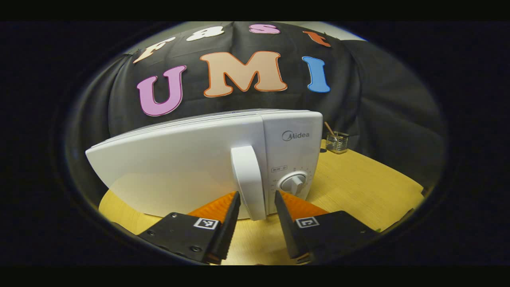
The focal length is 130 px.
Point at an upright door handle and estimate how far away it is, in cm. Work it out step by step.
Location: (248, 181)
Endpoints: (237, 185), (262, 180)
Apparent size = √((262 − 237)² + (185 − 180)²) = 25 px
Actual size ≈ 2.4 cm
Distance = focal length × actual size / apparent size = 130 × 2.4 / 25 = 12.5 cm
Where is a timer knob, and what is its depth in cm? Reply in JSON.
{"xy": [293, 183], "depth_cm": 15.6}
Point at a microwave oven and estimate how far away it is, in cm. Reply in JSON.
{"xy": [207, 159], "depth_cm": 12.8}
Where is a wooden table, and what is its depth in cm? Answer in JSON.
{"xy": [358, 187], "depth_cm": 24.4}
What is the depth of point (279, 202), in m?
0.12
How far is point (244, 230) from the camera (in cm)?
17.3
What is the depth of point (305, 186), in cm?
17.5
